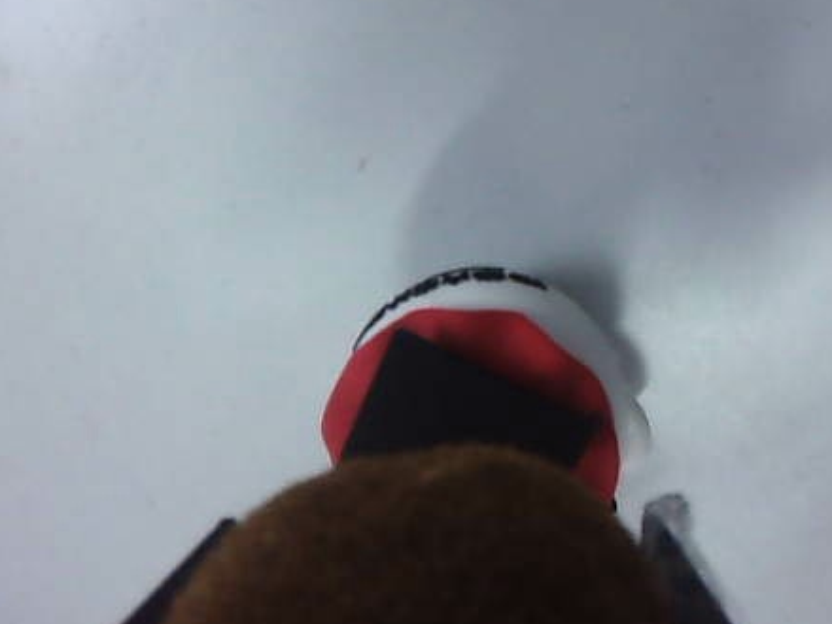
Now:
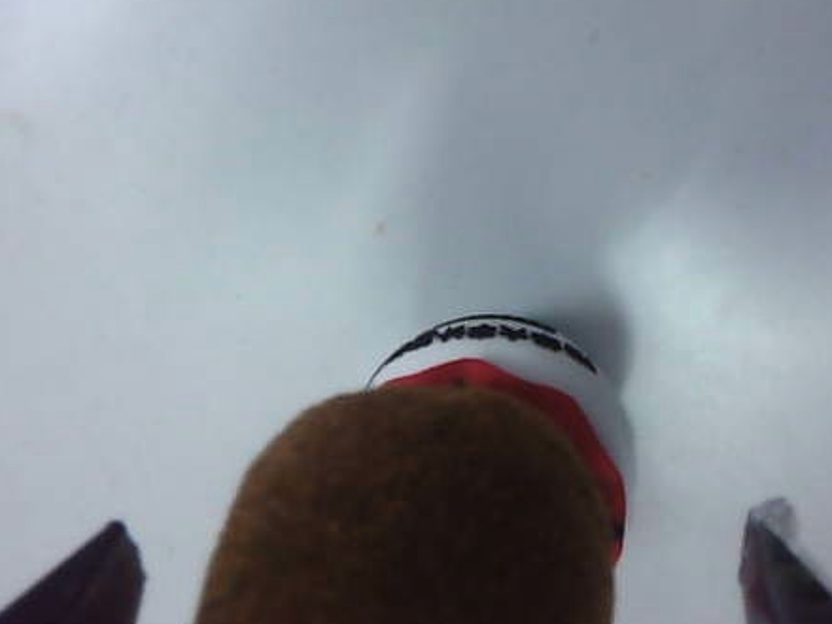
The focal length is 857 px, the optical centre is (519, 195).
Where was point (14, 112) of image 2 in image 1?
out of view
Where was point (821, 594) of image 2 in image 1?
on the gripper
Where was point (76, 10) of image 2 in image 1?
out of view
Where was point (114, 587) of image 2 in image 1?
on the gripper
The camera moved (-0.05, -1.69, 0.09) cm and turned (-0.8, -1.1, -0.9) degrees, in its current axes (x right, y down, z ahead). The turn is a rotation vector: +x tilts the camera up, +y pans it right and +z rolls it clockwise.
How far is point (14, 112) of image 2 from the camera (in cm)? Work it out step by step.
In image 1: out of view, so can't triangulate
Estimated depth ≈ 19.7 cm
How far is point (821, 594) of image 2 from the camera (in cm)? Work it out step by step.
In image 1: it moves with the camera, so can't triangulate
Estimated depth ≈ 8.5 cm
